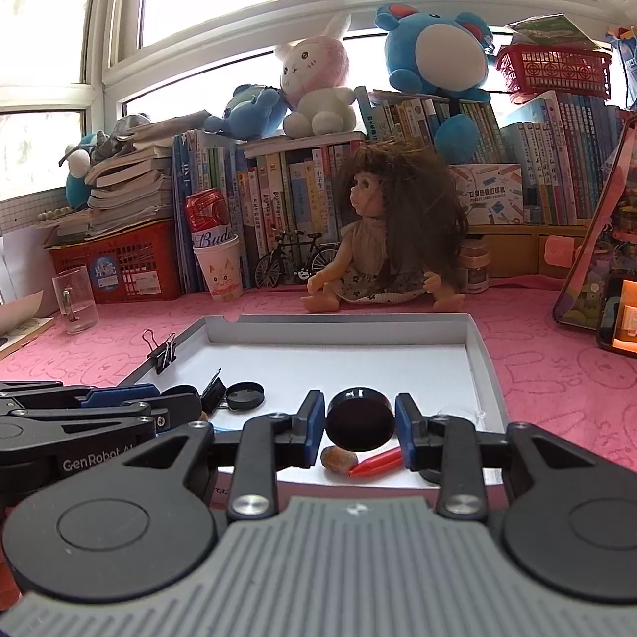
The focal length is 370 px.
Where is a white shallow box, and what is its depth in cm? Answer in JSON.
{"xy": [432, 356], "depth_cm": 34.5}
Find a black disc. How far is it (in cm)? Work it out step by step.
Pixel: (358, 421)
Opposite edges: (360, 387), (360, 451)
Size in pixels = 451 - 387 = 64 px
Real size ≈ 2.7 cm
Distance from the camera = focal length · real size / size in pixels = 370 · 2.7 / 64 = 15.6 cm
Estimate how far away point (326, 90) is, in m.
0.565
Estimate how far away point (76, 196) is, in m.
0.596
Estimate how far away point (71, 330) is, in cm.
47.7
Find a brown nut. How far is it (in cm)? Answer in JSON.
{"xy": [334, 458], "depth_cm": 21.1}
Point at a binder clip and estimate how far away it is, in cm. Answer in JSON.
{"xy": [162, 352], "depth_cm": 31.8}
